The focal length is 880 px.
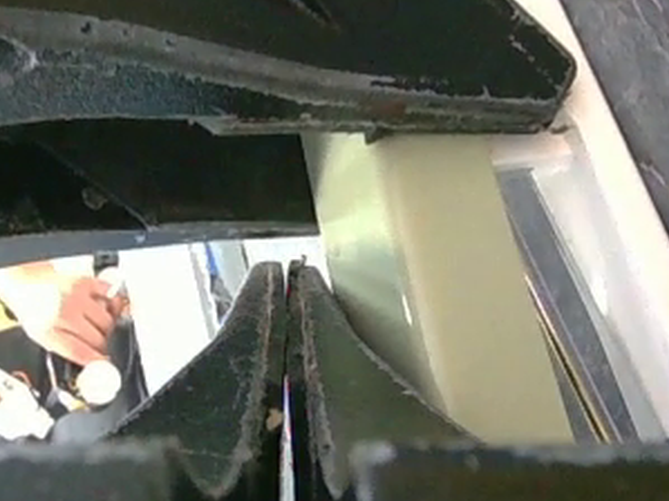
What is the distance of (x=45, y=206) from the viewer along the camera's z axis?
4.85 inches

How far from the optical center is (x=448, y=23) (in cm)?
11.5

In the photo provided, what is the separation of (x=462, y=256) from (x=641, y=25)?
42 millimetres

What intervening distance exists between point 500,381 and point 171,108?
0.051m

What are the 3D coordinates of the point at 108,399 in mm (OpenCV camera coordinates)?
(-281, 183, 1094)

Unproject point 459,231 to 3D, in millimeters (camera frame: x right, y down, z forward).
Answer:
(16, -3, 113)

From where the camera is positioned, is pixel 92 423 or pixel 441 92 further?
pixel 92 423

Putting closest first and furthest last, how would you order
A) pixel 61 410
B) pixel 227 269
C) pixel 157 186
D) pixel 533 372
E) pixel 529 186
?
pixel 533 372, pixel 157 186, pixel 529 186, pixel 227 269, pixel 61 410

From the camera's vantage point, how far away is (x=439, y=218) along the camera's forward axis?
113 mm

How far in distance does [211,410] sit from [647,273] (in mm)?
71

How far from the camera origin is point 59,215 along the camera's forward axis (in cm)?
12.4

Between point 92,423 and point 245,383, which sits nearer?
point 245,383

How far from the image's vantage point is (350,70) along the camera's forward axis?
0.105 m

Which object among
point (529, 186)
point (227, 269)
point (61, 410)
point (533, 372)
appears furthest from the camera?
point (61, 410)

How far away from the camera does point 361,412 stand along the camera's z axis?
8.7 cm

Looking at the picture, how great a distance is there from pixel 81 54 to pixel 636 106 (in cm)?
8.0

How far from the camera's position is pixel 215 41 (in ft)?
0.323

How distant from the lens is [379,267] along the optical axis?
11.6 cm

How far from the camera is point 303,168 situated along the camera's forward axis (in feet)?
0.466

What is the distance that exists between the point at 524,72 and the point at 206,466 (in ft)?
0.240

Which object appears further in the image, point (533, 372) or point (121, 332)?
point (121, 332)

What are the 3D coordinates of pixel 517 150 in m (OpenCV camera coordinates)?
(0.026, -0.014, 0.126)

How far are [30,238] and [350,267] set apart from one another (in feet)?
0.149
